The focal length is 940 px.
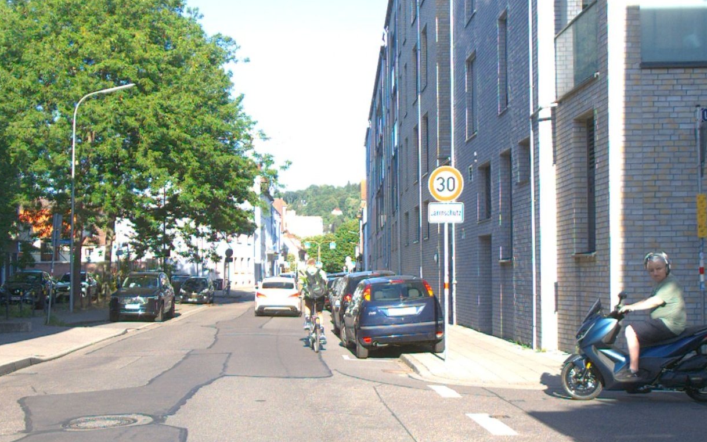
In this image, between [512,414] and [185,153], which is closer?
[512,414]

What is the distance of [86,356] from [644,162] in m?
10.7

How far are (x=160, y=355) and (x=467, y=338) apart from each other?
7.20 metres

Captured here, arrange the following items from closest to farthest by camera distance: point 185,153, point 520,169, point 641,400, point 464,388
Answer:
point 641,400 → point 464,388 → point 520,169 → point 185,153

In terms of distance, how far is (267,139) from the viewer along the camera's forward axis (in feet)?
157

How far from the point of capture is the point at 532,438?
332 inches

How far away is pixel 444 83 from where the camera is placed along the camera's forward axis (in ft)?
99.2

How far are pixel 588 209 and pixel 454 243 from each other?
10.3 metres

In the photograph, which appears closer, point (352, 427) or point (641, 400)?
point (352, 427)

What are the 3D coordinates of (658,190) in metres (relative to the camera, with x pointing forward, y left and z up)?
(14.18, -4.48, 0.42)

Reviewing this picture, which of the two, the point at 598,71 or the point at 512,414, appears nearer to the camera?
the point at 512,414

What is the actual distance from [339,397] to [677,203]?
21.6ft

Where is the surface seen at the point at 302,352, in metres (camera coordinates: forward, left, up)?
(17.95, 0.99, -2.42)

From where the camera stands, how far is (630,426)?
9.17 m

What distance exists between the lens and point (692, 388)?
11.0 metres

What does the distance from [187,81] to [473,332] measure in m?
21.2

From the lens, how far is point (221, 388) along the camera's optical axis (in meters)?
11.8

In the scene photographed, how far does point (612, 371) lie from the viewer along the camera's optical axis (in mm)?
11263

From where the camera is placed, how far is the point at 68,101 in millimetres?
38797

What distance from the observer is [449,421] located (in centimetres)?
929

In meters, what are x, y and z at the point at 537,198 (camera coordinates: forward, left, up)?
(17.83, -3.43, 0.40)

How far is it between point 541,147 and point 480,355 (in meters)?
3.91

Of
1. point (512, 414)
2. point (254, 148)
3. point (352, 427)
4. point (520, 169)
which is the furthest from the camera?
point (254, 148)
